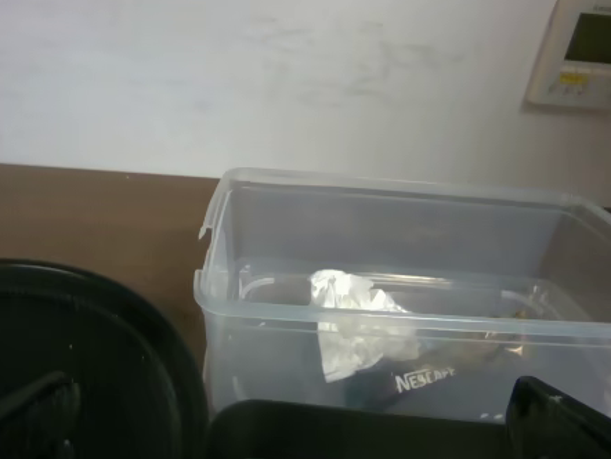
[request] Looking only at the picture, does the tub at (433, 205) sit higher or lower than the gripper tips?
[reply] higher
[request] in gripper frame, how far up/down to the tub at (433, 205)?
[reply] 7.1 centimeters down
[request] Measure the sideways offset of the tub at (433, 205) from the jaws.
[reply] 12.4 centimeters to the right
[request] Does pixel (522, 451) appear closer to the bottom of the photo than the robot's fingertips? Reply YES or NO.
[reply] YES
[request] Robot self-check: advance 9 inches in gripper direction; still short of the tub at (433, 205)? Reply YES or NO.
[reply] YES
